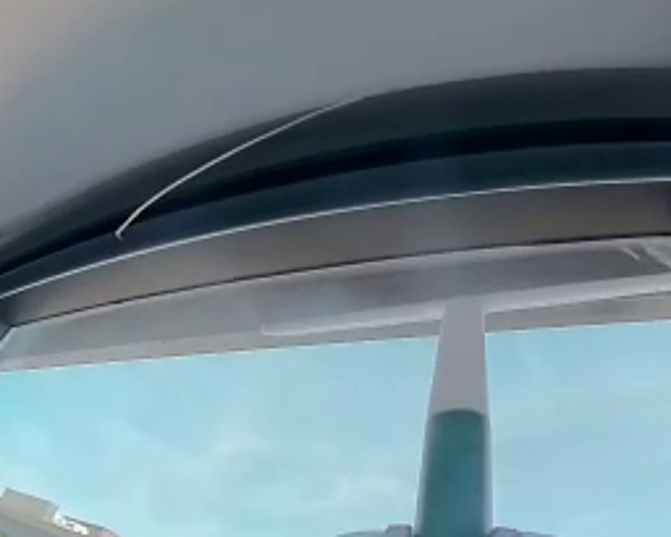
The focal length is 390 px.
If you stretched a string from pixel [289, 82] straight to the blade at [391, 289], how long would it be in inches? Just the number. 7.5
Tell me which of pixel [328, 155] and the blade at [391, 289] sits nearer to the lens. pixel [328, 155]
Which is closer to the camera if you compare pixel [289, 82] and pixel [538, 79]? pixel [538, 79]
